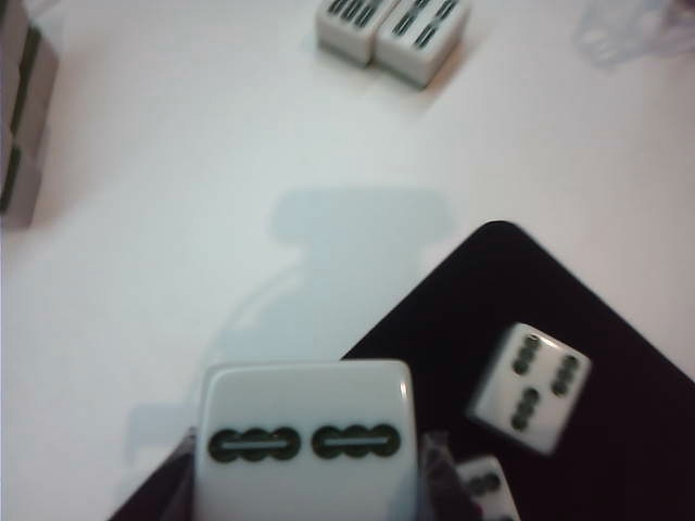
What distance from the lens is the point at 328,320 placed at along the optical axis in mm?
224

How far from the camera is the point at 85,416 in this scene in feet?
0.687

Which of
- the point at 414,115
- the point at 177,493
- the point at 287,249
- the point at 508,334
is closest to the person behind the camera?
the point at 177,493

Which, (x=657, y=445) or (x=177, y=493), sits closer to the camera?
(x=177, y=493)

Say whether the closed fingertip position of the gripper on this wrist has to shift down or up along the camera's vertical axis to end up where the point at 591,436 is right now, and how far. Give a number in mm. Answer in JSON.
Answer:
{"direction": "down", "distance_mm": 36}

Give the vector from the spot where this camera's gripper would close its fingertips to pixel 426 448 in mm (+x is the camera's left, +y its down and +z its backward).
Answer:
(-23, -1, -2)

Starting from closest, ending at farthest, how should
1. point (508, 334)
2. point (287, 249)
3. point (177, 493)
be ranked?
1. point (177, 493)
2. point (508, 334)
3. point (287, 249)

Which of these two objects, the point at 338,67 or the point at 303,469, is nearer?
the point at 303,469

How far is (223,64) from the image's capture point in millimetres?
266

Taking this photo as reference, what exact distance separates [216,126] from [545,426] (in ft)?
0.676

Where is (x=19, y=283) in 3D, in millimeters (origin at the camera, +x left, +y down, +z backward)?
(155, 10, -227)

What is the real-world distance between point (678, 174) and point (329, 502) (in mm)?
247

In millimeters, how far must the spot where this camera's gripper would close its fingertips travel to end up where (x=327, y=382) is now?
15

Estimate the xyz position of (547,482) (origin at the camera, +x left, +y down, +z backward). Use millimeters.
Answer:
(-78, 90, -202)

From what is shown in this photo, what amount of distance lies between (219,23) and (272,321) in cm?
17.2

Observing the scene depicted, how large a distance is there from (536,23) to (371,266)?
0.171m

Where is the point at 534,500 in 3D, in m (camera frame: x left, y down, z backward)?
(-0.072, 0.097, -0.200)

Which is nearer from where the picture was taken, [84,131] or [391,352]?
[391,352]

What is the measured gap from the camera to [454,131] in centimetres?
25.6

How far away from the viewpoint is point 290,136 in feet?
0.832

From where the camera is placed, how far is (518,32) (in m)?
0.276

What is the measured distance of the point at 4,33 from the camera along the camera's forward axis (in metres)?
0.222

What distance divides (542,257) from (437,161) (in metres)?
0.070

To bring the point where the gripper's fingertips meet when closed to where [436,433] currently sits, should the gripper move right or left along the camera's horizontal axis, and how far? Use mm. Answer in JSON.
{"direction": "right", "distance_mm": 42}

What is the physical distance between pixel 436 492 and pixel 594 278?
0.183m

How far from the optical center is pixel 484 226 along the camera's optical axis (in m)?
0.237

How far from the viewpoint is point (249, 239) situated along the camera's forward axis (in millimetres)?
235
